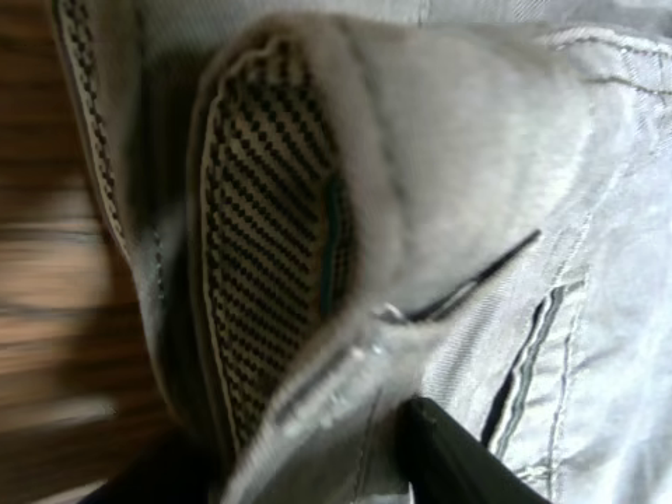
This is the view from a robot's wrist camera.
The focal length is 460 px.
Is the spot at pixel x=508, y=347 nearer to the camera than the spot at pixel x=367, y=167, or the other way round?
The spot at pixel x=367, y=167.
State how much farther from the camera the spot at pixel x=609, y=174 is than the spot at pixel x=91, y=39. (Unit: centimeters)
6.3 centimetres.
What's the depth to the spot at pixel x=11, y=200? (Unit: centimeters)
6.5 centimetres.
Camera-wise, the spot at pixel x=587, y=296 or the spot at pixel x=132, y=228, which is closer?
The spot at pixel x=132, y=228.
In three-dimensional space, how far apart are the spot at pixel x=11, y=200 and the spot at pixel x=508, y=347? (Unit: centimeters)
11.2 centimetres.
